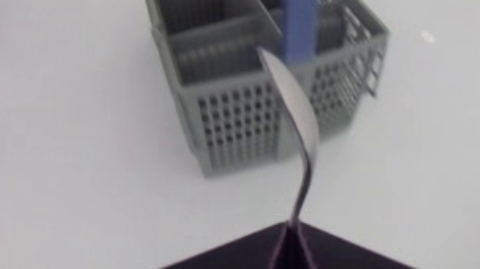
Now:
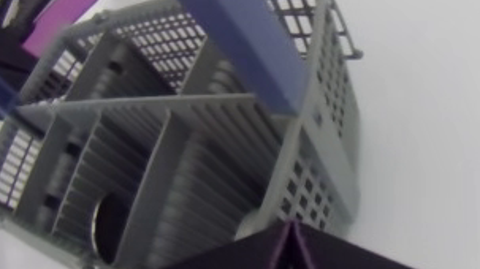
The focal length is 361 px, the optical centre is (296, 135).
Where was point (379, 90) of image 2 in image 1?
hidden
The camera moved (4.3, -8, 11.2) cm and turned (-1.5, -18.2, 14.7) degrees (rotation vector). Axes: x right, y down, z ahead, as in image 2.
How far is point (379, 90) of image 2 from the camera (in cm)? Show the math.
Match in image 1: hidden, so can't triangulate
Depth by eye ≈ 25.4 cm
